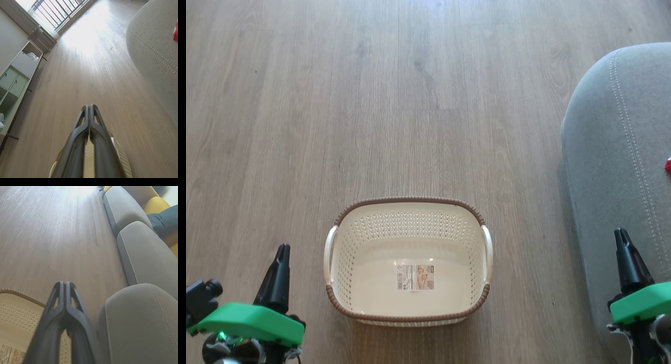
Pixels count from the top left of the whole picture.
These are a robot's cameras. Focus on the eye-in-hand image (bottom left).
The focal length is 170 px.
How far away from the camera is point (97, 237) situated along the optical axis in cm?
147.1

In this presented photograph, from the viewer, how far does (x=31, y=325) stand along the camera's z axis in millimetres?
513

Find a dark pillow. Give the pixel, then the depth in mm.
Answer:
(166,219), 1843 mm

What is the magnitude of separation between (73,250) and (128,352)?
674mm

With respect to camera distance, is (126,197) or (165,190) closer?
(126,197)

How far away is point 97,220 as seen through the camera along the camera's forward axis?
1.738m

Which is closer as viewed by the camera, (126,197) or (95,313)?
(95,313)

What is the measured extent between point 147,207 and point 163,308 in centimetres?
211.5

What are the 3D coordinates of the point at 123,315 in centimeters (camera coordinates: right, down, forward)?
(13.1, 15.8, 67.5)

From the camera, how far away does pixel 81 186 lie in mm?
2094

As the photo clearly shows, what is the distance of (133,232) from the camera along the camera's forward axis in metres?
1.543

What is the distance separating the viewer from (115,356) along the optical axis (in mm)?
604

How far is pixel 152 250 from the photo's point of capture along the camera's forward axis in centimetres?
129.5

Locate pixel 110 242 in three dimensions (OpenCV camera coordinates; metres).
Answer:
(0.199, -0.320, 1.629)

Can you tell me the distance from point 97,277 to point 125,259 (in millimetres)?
474

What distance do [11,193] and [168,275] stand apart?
1093mm

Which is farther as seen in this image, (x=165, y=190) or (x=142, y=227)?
(x=165, y=190)

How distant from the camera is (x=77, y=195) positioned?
1.730 meters
